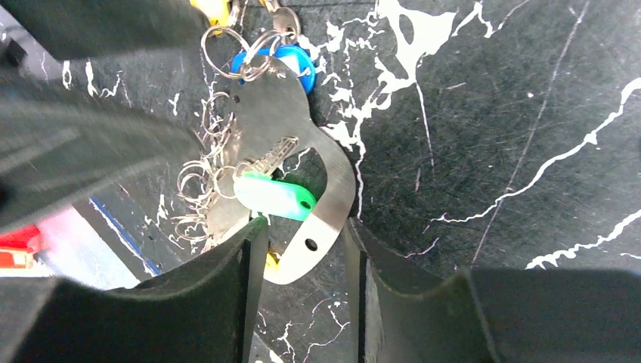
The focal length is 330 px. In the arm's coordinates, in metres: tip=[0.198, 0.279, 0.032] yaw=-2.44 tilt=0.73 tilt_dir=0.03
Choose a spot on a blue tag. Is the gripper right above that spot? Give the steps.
Blue tag: at (290, 53)
Where the gripper would land: (323, 209)
Gap right in the image ≈ -0.014 m
Gap up in the image ≈ 0.071 m
Image right, in the arm's axes = (cos(yaw), sin(yaw)) = (cos(-2.44), sin(-2.44)) = (-0.764, -0.645)
Image up, in the arm's axes = (-sin(yaw), cos(yaw)) = (0.645, -0.764)
Move = gap right × image right + gap up × image up = -0.014 × (-0.764, -0.645) + 0.071 × (0.645, -0.764) = (0.056, -0.045) m
New position = tip + move = (0.198, 0.279) + (0.056, -0.045) = (0.254, 0.234) m
Distance to move = √(0.056² + (-0.045)²) = 0.072 m
Lined up (within 0.02 m)? 0.072 ≥ 0.02, so no
